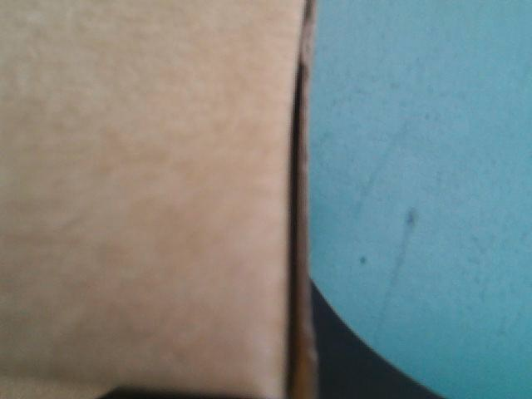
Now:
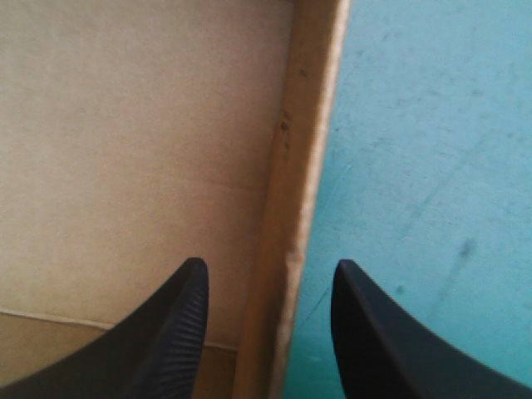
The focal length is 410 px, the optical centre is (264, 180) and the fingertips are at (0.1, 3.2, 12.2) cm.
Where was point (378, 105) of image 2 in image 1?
[318, 107]
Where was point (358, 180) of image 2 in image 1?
[313, 171]
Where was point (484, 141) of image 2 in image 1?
[407, 124]
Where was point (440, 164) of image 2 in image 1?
[375, 148]
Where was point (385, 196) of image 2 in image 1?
[337, 181]
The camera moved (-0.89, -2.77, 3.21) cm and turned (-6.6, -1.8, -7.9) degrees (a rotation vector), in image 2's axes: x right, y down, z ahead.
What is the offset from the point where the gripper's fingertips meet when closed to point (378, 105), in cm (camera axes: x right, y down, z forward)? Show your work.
Same point in image 1: (318, 107)
Lens distortion: small
With the camera's turn undone = (318, 107) rotated by (6.6, 1.8, 7.9) degrees = (346, 66)
Shift in y = 66 - 105 = -39 px
Pixels from centre = 66 - 180 = -114 px
Depth = (focal length * move down - pixels from centre * move ahead) / shift = (410 * (-2.77) - (-114) * 3.21) / (-39) = (-1135.7 - (-365.94)) / (-39) = -769.76 / (-39) = 19.7 cm
Right of the camera = (x - centre x) * depth / focal length = (378 - 264) * 19.7 / 410 = 5.5 cm
Down from the camera = (y - centre y) * depth / focal length = (105 - 180) * 19.7 / 410 = -3.6 cm
Offset = (right, down, depth) - fingertips = (5.5, -3.6, 19.7) - (0.1, 3.2, 12.2) = (5.4, -6.8, 7.5) cm
Is that point where the fingertips would close? no
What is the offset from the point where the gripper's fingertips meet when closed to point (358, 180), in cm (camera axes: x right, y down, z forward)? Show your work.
Same point in image 1: (313, 171)
Lens distortion: small
With the camera's turn undone = (313, 171) rotated by (6.6, 1.8, 7.9) degrees = (331, 131)
Shift in y = 131 - 180 = -49 px
Pixels from centre = 131 - 180 = -49 px
Depth = (focal length * move down - pixels from centre * move ahead) / shift = (410 * (-2.77) - (-49) * 3.21) / (-49) = (-1135.7 - (-157.29)) / (-49) = -978.41 / (-49) = 20.0 cm
Right of the camera = (x - centre x) * depth / focal length = (358 - 264) * 20.0 / 410 = 4.6 cm
Down from the camera = (y - centre y) * depth / focal length = (180 - 180) * 20.0 / 410 = 0.0 cm
Offset = (right, down, depth) - fingertips = (4.6, 0.0, 20.0) - (0.1, 3.2, 12.2) = (4.5, -3.2, 7.8) cm
Is that point where the fingertips would close? no
